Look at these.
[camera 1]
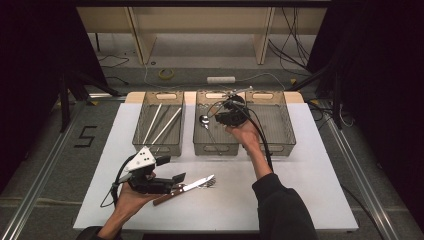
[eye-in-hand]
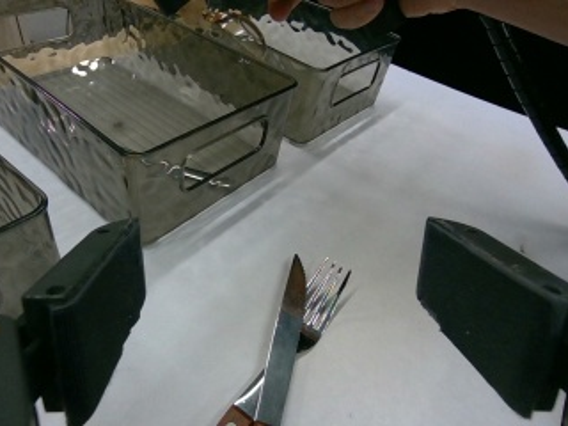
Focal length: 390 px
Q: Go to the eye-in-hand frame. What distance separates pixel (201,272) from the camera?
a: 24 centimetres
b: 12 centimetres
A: a
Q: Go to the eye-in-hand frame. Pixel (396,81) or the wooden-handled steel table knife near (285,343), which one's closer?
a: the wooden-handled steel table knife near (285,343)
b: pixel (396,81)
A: a
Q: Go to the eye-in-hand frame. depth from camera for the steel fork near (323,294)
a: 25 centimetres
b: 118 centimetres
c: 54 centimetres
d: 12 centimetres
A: a
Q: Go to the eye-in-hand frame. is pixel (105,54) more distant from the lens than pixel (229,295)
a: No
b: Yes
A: b
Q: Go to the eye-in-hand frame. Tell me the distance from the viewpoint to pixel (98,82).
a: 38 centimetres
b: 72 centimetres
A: a
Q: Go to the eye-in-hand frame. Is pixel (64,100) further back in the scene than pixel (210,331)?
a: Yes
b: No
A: a
